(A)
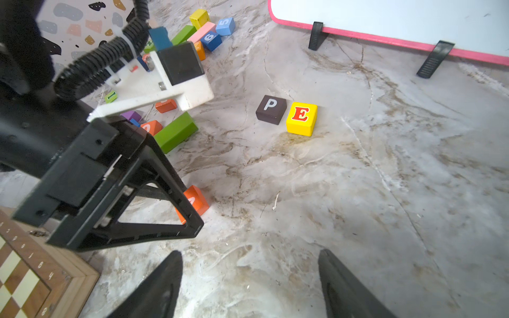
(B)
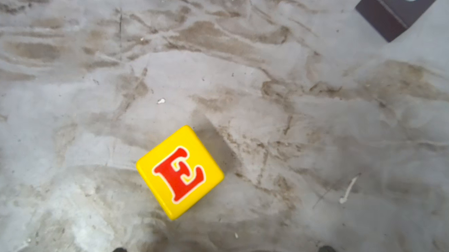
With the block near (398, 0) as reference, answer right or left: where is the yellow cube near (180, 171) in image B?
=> left
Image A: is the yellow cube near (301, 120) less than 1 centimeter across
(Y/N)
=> N
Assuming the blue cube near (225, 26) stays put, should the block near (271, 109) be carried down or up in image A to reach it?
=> up
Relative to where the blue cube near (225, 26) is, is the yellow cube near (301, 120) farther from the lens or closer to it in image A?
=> closer
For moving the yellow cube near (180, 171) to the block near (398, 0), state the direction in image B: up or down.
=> up
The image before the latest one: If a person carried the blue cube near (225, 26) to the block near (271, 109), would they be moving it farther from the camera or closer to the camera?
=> closer
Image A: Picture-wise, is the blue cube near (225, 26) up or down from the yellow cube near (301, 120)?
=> up
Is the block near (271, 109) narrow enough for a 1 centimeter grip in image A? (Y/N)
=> N
